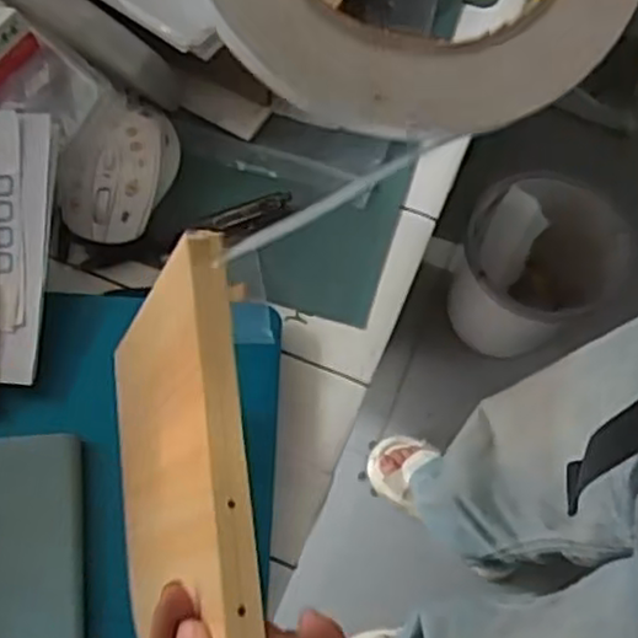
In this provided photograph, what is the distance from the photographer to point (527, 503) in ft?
2.365

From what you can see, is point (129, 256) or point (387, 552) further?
point (387, 552)

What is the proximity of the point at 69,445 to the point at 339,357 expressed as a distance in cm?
16.4

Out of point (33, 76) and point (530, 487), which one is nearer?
point (33, 76)

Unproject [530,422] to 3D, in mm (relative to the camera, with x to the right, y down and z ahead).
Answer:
(163, 80, 654)

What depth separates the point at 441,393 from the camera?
1.242m

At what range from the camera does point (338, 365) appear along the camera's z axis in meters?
0.493

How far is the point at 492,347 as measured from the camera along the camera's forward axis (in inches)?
49.12

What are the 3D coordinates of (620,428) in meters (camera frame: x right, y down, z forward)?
(0.145, 0.053, 0.411)

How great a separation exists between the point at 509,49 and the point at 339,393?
302mm

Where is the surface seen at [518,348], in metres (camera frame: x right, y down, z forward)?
(0.293, 0.044, 1.249)

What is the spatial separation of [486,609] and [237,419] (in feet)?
2.093

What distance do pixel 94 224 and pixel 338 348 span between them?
0.538 ft

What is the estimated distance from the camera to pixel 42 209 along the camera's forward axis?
1.481ft

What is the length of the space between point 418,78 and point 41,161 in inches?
12.05

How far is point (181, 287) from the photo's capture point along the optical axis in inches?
11.20

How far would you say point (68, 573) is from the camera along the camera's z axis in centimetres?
40.4

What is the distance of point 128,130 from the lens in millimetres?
497

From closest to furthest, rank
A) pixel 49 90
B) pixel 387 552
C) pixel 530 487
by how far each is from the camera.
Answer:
1. pixel 49 90
2. pixel 530 487
3. pixel 387 552

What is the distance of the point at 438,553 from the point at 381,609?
0.109 meters

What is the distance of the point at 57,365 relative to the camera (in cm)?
45.7

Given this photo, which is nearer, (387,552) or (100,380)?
(100,380)

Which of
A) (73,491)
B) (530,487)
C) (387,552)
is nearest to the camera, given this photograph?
(73,491)
